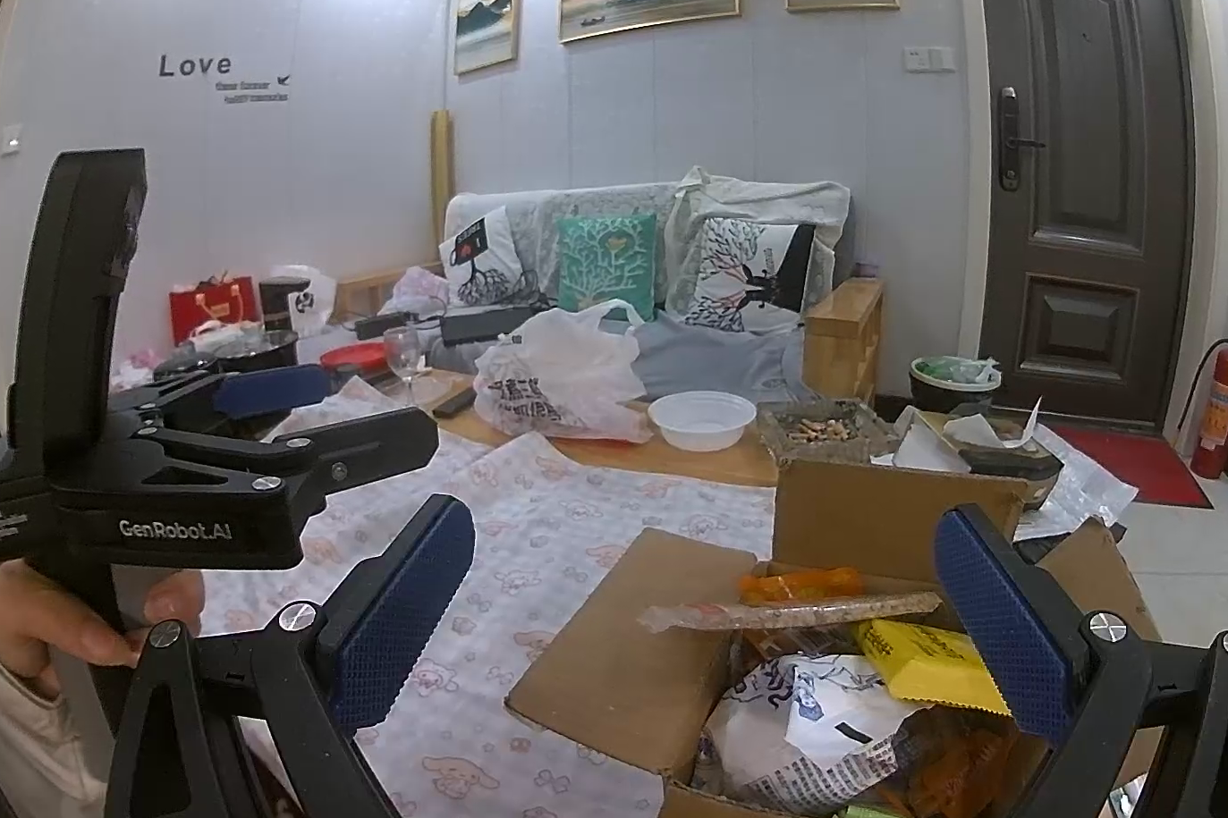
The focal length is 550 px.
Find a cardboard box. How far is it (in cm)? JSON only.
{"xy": [618, 688], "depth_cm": 19.9}
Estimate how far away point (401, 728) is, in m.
0.256
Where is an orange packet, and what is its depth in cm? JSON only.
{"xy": [807, 583], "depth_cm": 27.9}
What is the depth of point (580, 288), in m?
1.905
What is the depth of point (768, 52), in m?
1.749
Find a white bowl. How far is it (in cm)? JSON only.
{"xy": [698, 422], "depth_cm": 72.7}
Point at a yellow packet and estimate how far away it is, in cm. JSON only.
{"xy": [926, 663], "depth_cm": 16.4}
